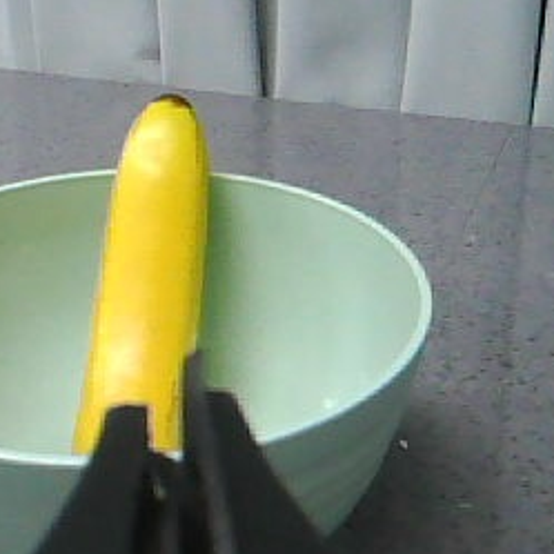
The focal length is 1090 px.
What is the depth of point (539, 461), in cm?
42.5
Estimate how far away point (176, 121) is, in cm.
42.6
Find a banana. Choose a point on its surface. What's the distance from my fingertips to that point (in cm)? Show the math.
Where the fingertips would meet: at (181, 484), depth ≈ 11.7 cm
Banana: at (152, 259), depth ≈ 40.0 cm
Ahead = object depth - fingertip depth = 40.0 - 11.7 = 28.3 cm
Right of the fingertips ≈ -0.3 cm
Down from the fingertips ≈ -0.4 cm
Distance = √(ahead² + right² + down²) = √(28.3² + (-0.3)² + (-0.4)²) = 28.3 cm
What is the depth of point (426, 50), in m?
0.786
